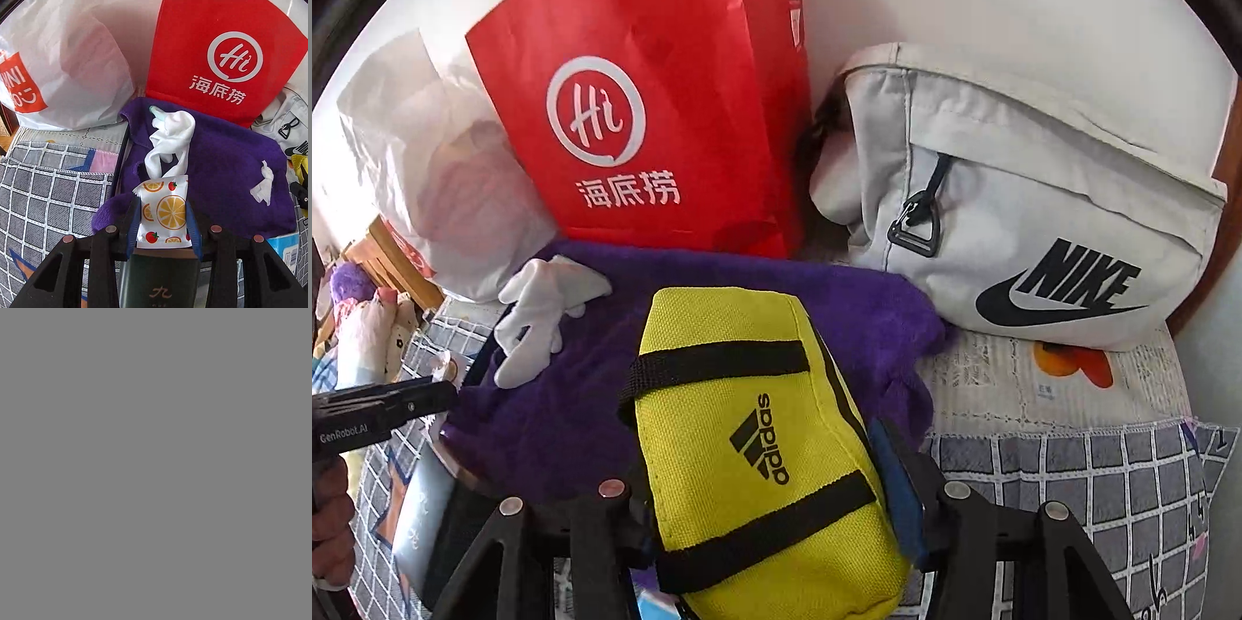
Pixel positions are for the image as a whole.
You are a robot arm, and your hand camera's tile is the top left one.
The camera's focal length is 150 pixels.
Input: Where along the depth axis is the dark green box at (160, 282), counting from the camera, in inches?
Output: 3.6 inches
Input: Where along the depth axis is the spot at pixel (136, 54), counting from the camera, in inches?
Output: 8.0 inches
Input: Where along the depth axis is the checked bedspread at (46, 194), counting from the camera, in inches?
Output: 6.5 inches
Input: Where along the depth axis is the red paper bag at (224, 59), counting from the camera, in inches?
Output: 6.0 inches
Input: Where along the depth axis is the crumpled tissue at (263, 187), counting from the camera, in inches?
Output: 8.4 inches
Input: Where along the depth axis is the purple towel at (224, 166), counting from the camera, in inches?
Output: 9.2 inches
